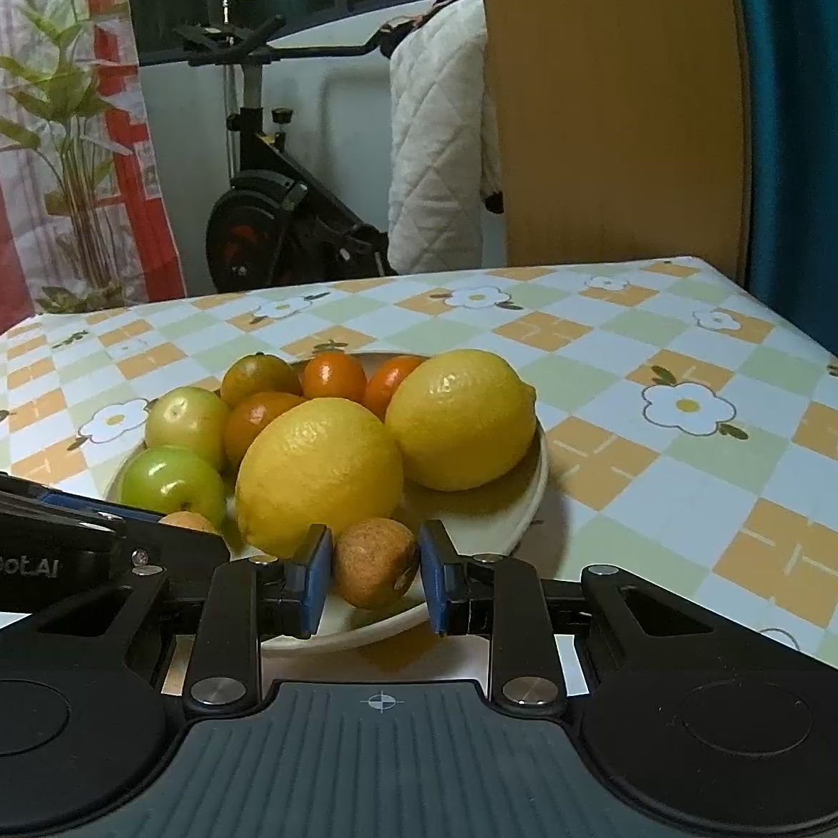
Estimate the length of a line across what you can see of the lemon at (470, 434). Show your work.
Physical size ≈ 5.4 cm
Edges: (439, 355), (489, 481)
Size in pixels = √((489 - 439)² + (481 - 355)²) = 136 px
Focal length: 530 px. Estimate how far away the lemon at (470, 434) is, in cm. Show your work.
Distance from the camera = focal length × physical size / size in pixels = 530 × 5.4 / 136 = 21.0 cm
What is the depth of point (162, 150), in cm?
139.3
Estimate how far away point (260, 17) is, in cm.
138.7
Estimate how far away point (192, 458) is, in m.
0.210
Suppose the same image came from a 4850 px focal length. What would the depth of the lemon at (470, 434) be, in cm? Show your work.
Distance from the camera = focal length × physical size / size in pixels = 4850 × 5.4 / 136 = 192.6 cm
